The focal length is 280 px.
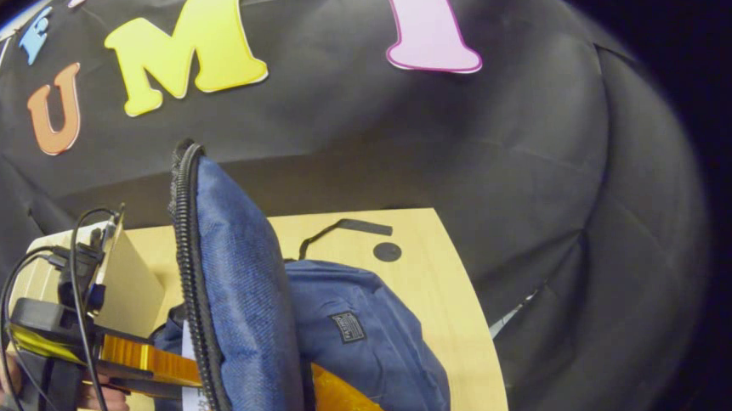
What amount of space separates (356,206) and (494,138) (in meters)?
0.353

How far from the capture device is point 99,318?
216 millimetres

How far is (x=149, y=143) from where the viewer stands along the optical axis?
497 mm

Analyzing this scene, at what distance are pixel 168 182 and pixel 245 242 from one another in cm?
63.6

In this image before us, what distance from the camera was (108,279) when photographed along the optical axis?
268mm

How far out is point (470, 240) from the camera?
671 millimetres

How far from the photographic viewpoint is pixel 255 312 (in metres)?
0.066

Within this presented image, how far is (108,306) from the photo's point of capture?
24.6 cm

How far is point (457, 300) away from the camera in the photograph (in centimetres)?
41.8

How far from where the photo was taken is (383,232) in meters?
0.574

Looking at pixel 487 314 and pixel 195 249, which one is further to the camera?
pixel 487 314

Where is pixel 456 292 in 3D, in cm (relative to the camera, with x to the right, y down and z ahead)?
(15.7, 15.1, 43.3)

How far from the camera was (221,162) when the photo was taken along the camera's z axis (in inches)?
21.17

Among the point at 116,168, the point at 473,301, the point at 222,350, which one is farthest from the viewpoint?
the point at 116,168

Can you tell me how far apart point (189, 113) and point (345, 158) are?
34.3cm

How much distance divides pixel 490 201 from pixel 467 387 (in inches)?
17.69

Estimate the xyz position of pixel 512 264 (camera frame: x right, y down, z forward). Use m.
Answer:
(0.418, 0.152, 0.698)

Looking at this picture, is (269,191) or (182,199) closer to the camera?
(182,199)

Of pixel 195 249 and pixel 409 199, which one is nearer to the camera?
pixel 195 249

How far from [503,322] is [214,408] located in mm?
1040

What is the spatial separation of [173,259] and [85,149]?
1.484ft

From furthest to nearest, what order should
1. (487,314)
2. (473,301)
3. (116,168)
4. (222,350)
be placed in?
(487,314), (116,168), (473,301), (222,350)

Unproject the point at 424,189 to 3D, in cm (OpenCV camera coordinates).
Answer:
(12.9, -4.3, 61.1)
